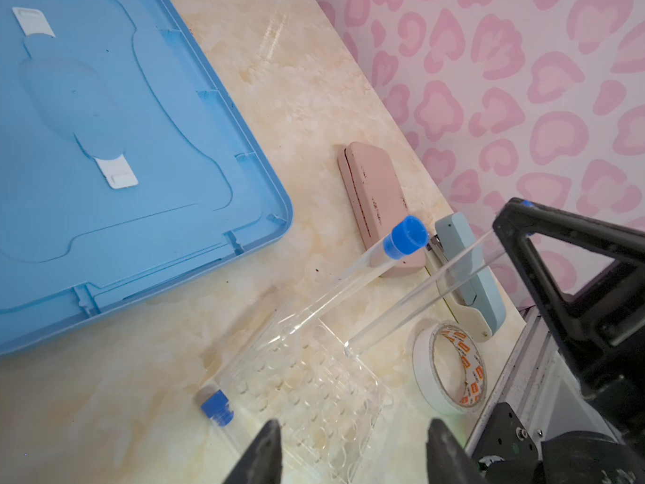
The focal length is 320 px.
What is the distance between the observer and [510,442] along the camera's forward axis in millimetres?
326

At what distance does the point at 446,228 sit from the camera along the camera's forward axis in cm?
37.0

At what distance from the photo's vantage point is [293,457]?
233 millimetres

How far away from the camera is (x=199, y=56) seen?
35.4cm

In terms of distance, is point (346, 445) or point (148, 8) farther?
point (148, 8)

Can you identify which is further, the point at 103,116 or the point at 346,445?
the point at 103,116

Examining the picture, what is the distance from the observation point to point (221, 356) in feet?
0.794

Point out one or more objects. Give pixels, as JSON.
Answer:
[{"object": "clear rack", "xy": [318, 404]}]

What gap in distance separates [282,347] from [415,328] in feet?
0.529

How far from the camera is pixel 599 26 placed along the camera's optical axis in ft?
1.216

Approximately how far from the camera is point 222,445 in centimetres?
21.7

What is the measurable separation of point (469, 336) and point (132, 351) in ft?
1.078

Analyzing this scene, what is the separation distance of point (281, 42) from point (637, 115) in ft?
1.556

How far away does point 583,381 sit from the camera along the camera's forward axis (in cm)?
12.8

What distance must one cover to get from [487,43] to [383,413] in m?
0.497

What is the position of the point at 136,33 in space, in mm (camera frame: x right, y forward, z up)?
(-178, 334, 188)

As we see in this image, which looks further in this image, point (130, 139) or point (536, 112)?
point (536, 112)

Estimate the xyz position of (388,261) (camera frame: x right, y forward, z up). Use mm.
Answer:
(36, 167, -10)
